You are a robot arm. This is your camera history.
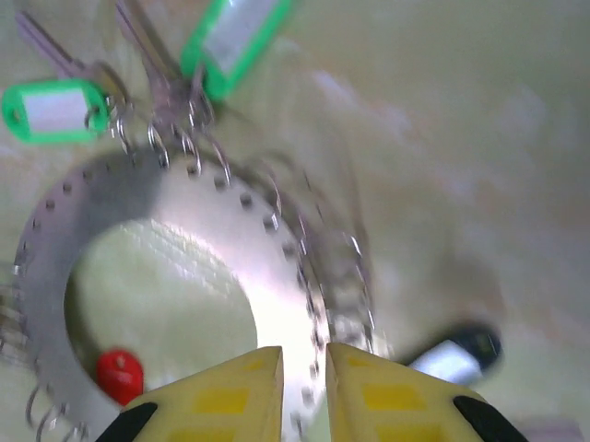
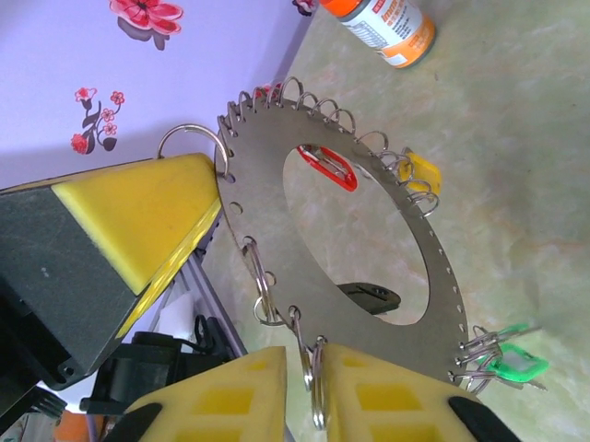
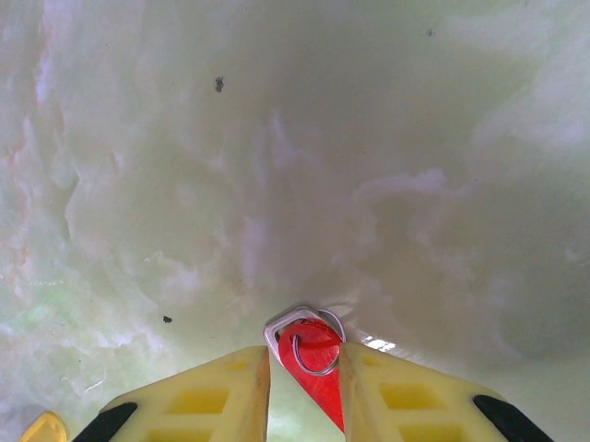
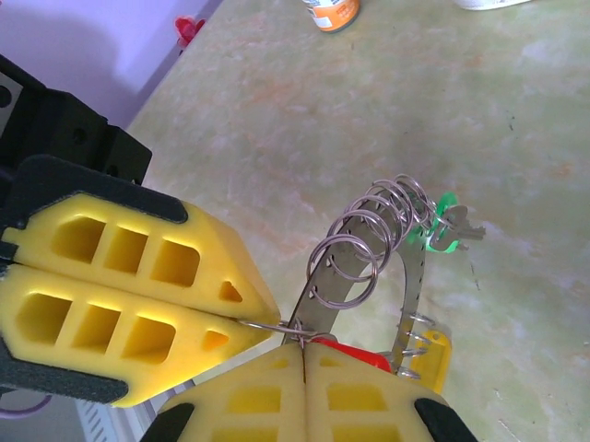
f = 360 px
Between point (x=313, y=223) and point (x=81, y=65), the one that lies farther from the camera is point (x=81, y=65).
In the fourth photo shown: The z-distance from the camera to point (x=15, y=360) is 0.078 m.
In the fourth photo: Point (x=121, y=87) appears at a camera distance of 0.627 m.
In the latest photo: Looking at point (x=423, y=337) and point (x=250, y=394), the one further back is point (x=423, y=337).
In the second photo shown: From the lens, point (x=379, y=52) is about 0.348 m away.
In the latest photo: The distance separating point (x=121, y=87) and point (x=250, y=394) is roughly 0.688 m.
